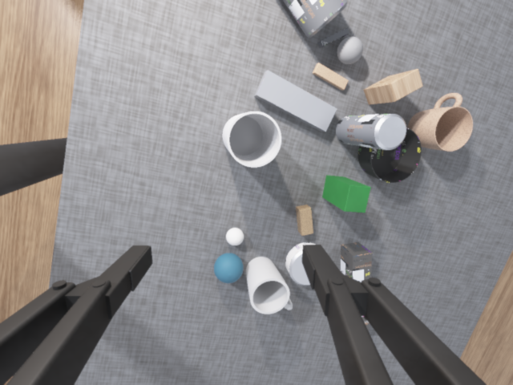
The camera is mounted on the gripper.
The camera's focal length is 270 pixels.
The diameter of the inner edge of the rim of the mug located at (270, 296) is 0.06 m.
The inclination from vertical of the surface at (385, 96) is 0°.
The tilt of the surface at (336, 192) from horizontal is 90°.
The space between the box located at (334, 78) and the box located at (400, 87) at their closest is 0.04 m.
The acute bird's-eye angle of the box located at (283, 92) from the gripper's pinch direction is 25°.
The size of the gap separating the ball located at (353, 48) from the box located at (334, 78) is 0.02 m.
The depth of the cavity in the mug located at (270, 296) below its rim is 0.09 m.
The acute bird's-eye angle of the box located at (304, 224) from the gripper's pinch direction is 82°.
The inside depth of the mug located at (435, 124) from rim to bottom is 0.07 m.
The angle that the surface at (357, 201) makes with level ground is 0°.
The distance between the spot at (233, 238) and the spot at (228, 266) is 0.05 m.
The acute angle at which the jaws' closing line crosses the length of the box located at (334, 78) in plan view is 25°.
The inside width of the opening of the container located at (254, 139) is 0.07 m.
